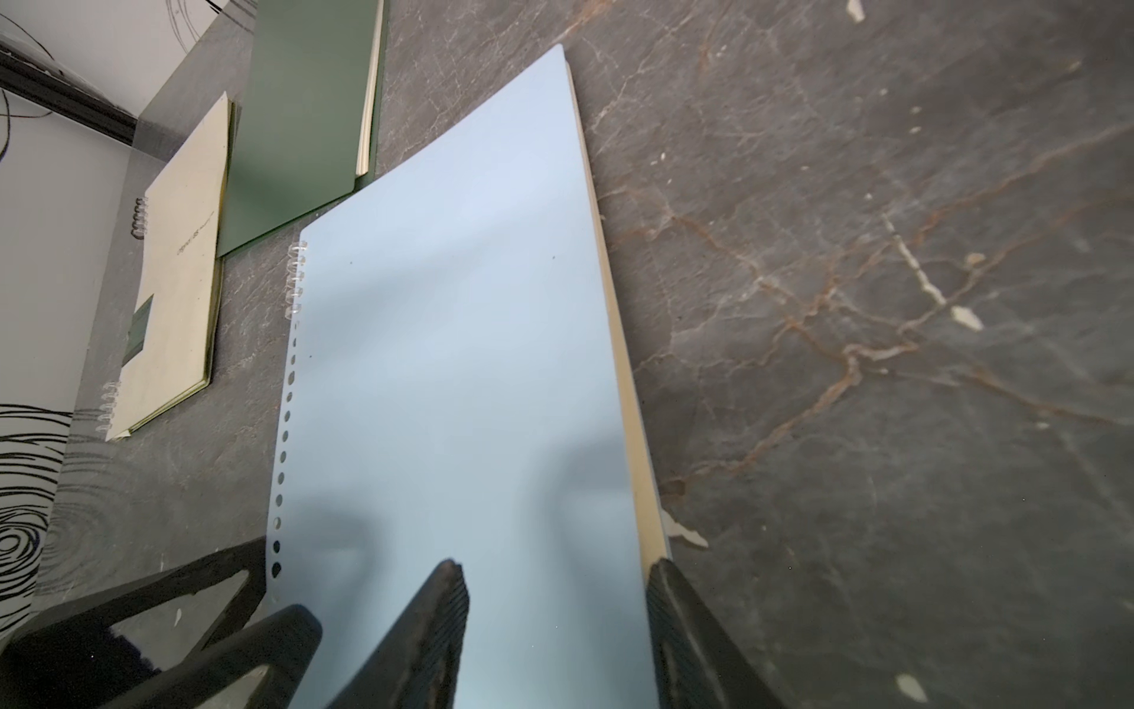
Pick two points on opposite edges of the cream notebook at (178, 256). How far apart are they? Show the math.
Real size ≈ 27.1 cm
Opposite edges: (151, 418), (203, 117)
Apparent size = √((203 − 151)² + (418 − 117)²) = 305 px
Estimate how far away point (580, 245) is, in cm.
14.3
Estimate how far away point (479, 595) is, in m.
0.134
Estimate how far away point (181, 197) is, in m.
0.387
